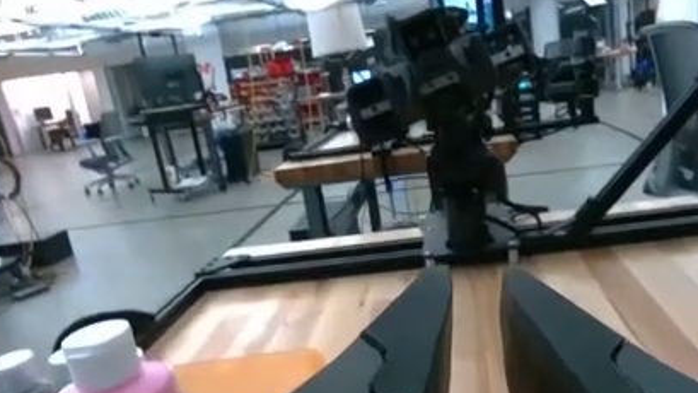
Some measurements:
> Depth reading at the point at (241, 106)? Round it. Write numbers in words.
seventeen feet
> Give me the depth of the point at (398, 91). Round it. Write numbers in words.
two feet
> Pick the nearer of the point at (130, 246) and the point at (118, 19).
the point at (130, 246)
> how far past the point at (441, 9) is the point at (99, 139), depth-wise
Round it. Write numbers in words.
fifteen feet
